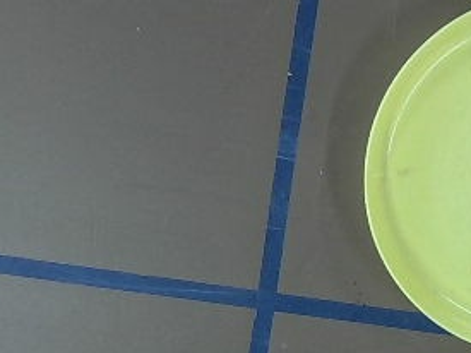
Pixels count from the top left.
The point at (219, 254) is 0cm above the table.
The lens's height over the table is 41cm.
